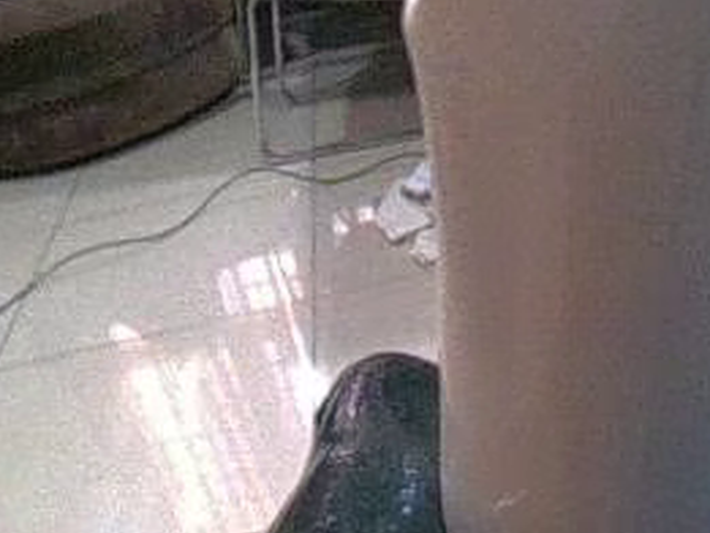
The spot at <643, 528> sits 2 inches from the camera.
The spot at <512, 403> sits 2 inches from the camera.
